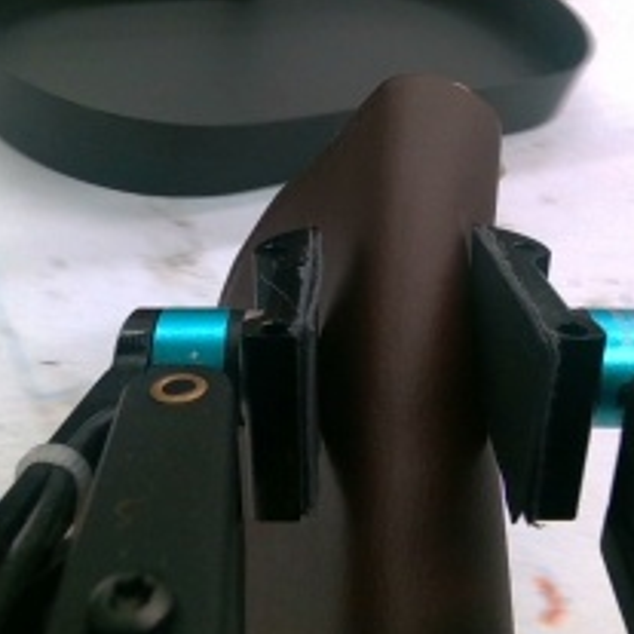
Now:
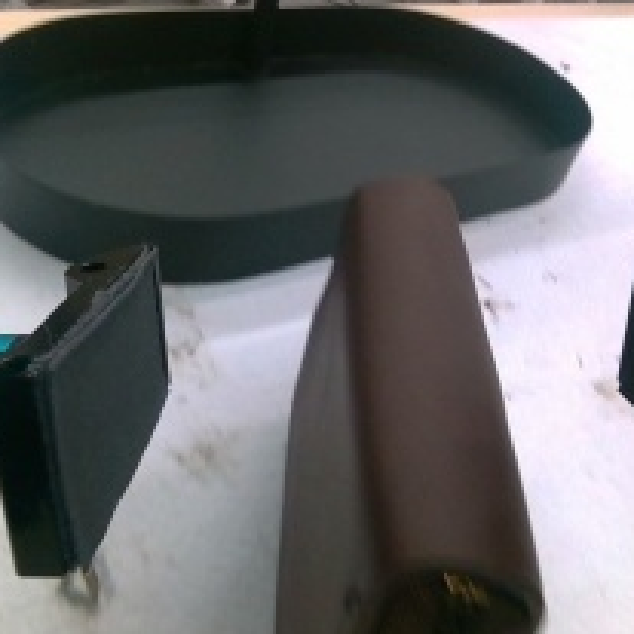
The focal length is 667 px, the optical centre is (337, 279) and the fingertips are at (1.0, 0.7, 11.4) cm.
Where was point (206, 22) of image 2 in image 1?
out of view
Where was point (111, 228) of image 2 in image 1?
[106, 135]
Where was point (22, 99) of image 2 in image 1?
[12, 5]
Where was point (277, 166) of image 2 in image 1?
[274, 80]
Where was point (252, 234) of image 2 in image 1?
[250, 147]
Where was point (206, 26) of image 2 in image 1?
out of view
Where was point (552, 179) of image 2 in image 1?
[550, 103]
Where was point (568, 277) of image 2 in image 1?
[564, 200]
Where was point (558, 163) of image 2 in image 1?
[556, 87]
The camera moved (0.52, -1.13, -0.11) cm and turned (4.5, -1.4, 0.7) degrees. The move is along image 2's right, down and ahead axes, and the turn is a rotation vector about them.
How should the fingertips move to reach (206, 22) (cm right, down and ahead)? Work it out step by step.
In image 1: out of view, so can't triangulate
Estimated depth ≈ 32.9 cm
Right of the camera = (x - centre x) × depth / focal length = (206 - 337) × 32.9 / 667 = -6.5 cm
Down from the camera = (y - centre y) × depth / focal length = (22 - 279) × 32.9 / 667 = -12.7 cm
Offset = (right, down, depth) - fingertips = (-6.5, -12.7, 32.9) - (1.0, 0.7, 11.4) = (-7.5, -13.4, 21.5) cm
Would closing now pinch that exact spot? no
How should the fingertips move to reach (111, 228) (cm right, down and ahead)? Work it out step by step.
In image 1: (106, 135)
Lens distortion: small
With the camera's turn undone = (106, 135) rotated by (-4.5, 1.4, -0.7) degrees = (126, 193)
Disparity in y = 193 - 228 = -35 px
Pixels from centre = 193 - 279 = -86 px
Depth = (focal length × move down - pixels from centre × move ahead) / disparity = (667 × (-1.13) - (-86) × (-0.11)) / (-35) = (-753.71 - 9.46) / (-35) = -763.17 / (-35) = 21.8 cm
Right of the camera = (x - centre x) × depth / focal length = (111 - 337) × 21.8 / 667 = -7.4 cm
Down from the camera = (y - centre y) × depth / focal length = (228 - 279) × 21.8 / 667 = -1.7 cm
Offset = (right, down, depth) - fingertips = (-7.4, -1.7, 21.8) - (1.0, 0.7, 11.4) = (-8.4, -2.4, 10.4) cm
Would closing now pinch that exact spot? no
